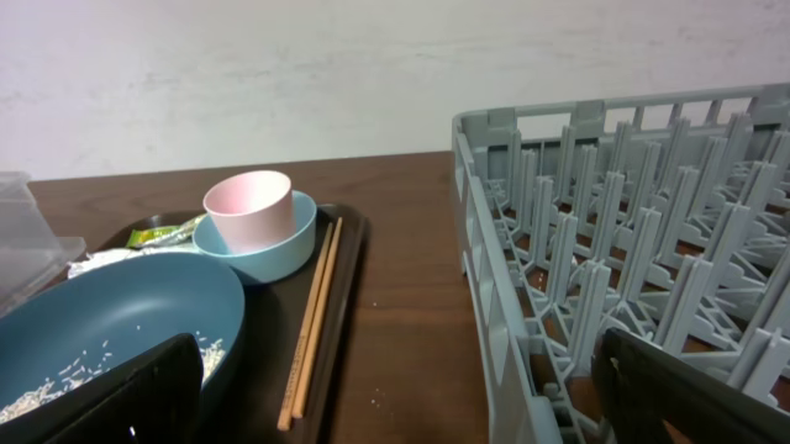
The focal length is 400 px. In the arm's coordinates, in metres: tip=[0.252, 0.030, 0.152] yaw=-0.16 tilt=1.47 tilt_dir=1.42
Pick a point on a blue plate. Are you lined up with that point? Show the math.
Blue plate: at (157, 296)
Going straight down, the gripper lands: below the picture
Gap right in the picture ≈ -0.225 m
Gap up in the picture ≈ 0.204 m
Picture right, in the arm's axes = (cos(yaw), sin(yaw)) = (cos(-0.16), sin(-0.16)) = (0.987, -0.159)
Picture up, in the arm's axes = (-sin(yaw), cos(yaw)) = (0.159, 0.987)
Move = gap right × picture right + gap up × picture up = -0.225 × (0.987, -0.159) + 0.204 × (0.159, 0.987) = (-0.190, 0.237) m
New position = tip + move = (0.252, 0.030) + (-0.190, 0.237) = (0.062, 0.267) m
Distance to move = √((-0.190)² + 0.237²) = 0.304 m
Lined up (within 0.02 m)? 0.304 ≥ 0.02, so no
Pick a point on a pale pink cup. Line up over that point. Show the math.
Pale pink cup: at (245, 193)
Going straight down, the gripper lands: below the picture
Gap right in the picture ≈ -0.150 m
Gap up in the picture ≈ 0.276 m
Picture right, in the arm's axes = (cos(yaw), sin(yaw)) = (cos(-0.16), sin(-0.16)) = (0.987, -0.159)
Picture up, in the arm's axes = (-sin(yaw), cos(yaw)) = (0.159, 0.987)
Move = gap right × picture right + gap up × picture up = -0.150 × (0.987, -0.159) + 0.276 × (0.159, 0.987) = (-0.104, 0.296) m
New position = tip + move = (0.252, 0.030) + (-0.104, 0.296) = (0.148, 0.326) m
Distance to move = √((-0.104)² + 0.296²) = 0.314 m
Lined up before moving (within 0.02 m)? 0.314 ≥ 0.02, so no
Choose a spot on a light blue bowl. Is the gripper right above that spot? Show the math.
Light blue bowl: at (264, 265)
Going straight down, the gripper lands: below the picture
Gap right in the picture ≈ -0.132 m
Gap up in the picture ≈ 0.226 m
Picture right, in the arm's axes = (cos(yaw), sin(yaw)) = (cos(-0.16), sin(-0.16)) = (0.987, -0.159)
Picture up, in the arm's axes = (-sin(yaw), cos(yaw)) = (0.159, 0.987)
Move = gap right × picture right + gap up × picture up = -0.132 × (0.987, -0.159) + 0.226 × (0.159, 0.987) = (-0.094, 0.244) m
New position = tip + move = (0.252, 0.030) + (-0.094, 0.244) = (0.158, 0.274) m
Distance to move = √((-0.094)² + 0.244²) = 0.261 m
Lined up (within 0.02 m)? 0.261 ≥ 0.02, so no
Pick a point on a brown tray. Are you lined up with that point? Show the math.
Brown tray: at (242, 419)
Going straight down, the gripper lands: below the picture
Gap right in the picture ≈ -0.120 m
Gap up in the picture ≈ 0.096 m
Picture right, in the arm's axes = (cos(yaw), sin(yaw)) = (cos(-0.16), sin(-0.16)) = (0.987, -0.159)
Picture up, in the arm's axes = (-sin(yaw), cos(yaw)) = (0.159, 0.987)
Move = gap right × picture right + gap up × picture up = -0.120 × (0.987, -0.159) + 0.096 × (0.159, 0.987) = (-0.103, 0.114) m
New position = tip + move = (0.252, 0.030) + (-0.103, 0.114) = (0.149, 0.144) m
Distance to move = √((-0.103)² + 0.114²) = 0.154 m
Lined up (within 0.02 m)? 0.154 ≥ 0.02, so no
